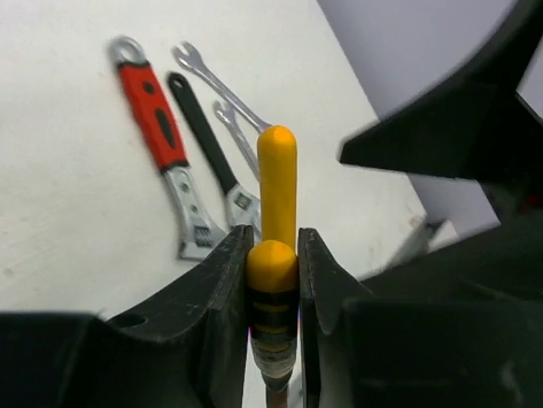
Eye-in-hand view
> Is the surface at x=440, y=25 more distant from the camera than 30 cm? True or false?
true
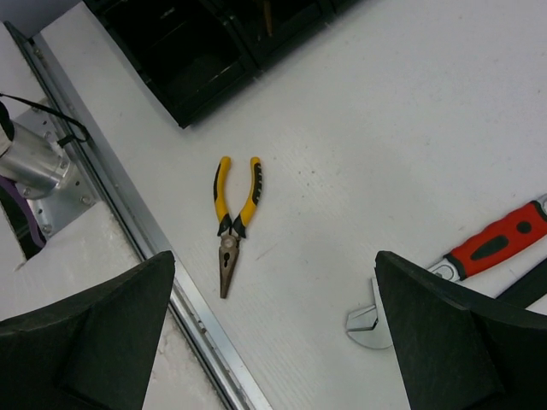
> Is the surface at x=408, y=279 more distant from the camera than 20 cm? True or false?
false
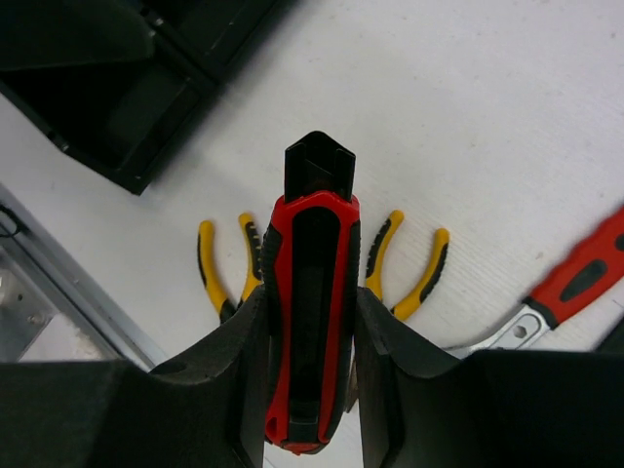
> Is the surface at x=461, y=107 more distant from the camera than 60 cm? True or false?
false
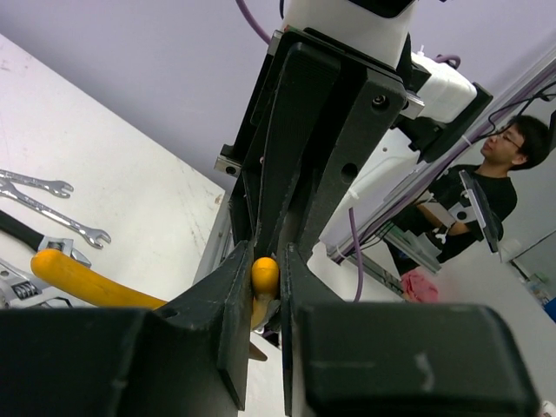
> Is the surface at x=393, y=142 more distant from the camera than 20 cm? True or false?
true
